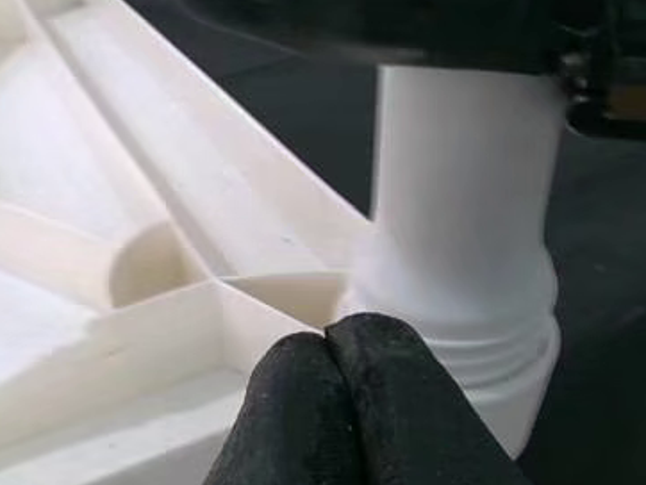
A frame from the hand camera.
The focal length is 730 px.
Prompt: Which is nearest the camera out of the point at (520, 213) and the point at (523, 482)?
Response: It looks like the point at (523, 482) is nearer.

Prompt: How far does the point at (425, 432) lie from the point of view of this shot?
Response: The point at (425, 432) sits about 2.7 in away.

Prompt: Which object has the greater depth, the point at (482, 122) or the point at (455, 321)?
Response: The point at (455, 321) is further.

